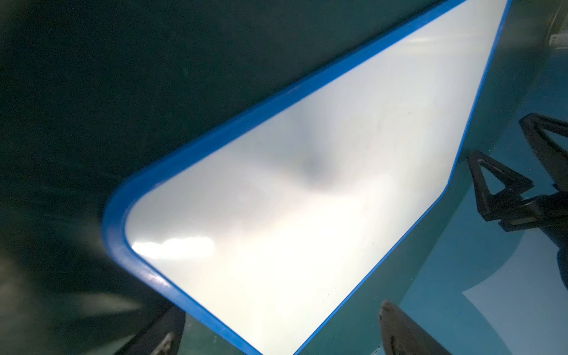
1. how much do we shift the wrist sideways to center the fingers on the blue-rimmed whiteboard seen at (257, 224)
left 1.2 centimetres
2. What is the remaining forward travel for the fingers to reach the blue-rimmed whiteboard?
1.9 centimetres
